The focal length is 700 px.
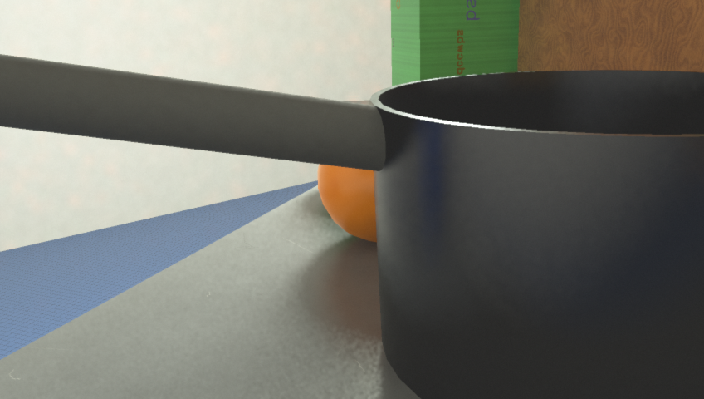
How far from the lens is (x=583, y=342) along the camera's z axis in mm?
191

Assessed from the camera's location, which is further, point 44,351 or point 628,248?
point 44,351

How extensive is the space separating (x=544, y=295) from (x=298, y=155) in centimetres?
8.9

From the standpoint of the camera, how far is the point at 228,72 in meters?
3.575

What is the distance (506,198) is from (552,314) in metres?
0.035

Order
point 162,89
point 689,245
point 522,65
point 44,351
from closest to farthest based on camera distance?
1. point 689,245
2. point 162,89
3. point 44,351
4. point 522,65

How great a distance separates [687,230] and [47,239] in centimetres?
330.9

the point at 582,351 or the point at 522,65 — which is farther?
the point at 522,65

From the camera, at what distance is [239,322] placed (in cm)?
29.7

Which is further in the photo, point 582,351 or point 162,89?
point 162,89

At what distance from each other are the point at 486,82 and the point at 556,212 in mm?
153

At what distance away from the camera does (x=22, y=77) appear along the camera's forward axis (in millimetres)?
208

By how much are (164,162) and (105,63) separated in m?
0.545

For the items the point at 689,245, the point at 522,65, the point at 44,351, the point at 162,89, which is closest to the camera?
the point at 689,245

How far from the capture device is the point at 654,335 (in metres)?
0.185

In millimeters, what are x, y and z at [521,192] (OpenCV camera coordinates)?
(45, -2, 188)

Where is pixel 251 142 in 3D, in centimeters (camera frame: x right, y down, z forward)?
(-3.2, -1.8, 22.3)

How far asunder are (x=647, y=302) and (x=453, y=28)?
371 mm

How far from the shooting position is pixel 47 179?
309.8 centimetres

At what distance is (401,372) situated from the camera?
24.7 centimetres

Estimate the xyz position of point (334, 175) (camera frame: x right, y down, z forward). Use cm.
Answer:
(-0.9, -1.2, 36.5)

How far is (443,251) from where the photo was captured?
210 mm

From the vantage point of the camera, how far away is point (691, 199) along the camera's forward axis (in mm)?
174
